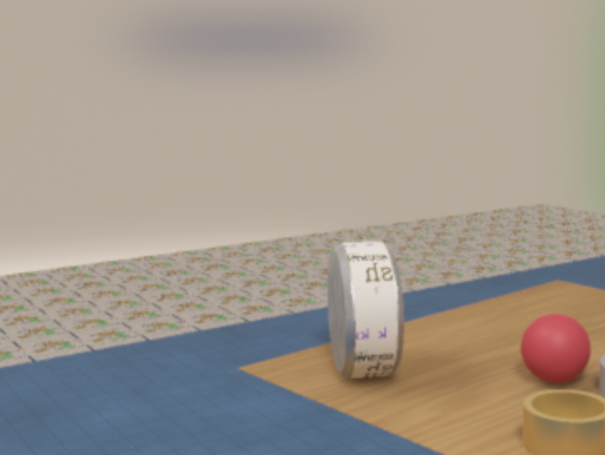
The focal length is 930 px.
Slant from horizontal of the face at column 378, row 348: 71°
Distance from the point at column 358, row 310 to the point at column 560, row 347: 12.3 cm
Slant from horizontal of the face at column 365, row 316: 80°
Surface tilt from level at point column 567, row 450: 89°
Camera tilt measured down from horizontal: 10°
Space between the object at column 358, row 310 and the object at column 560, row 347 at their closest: 7.5 cm
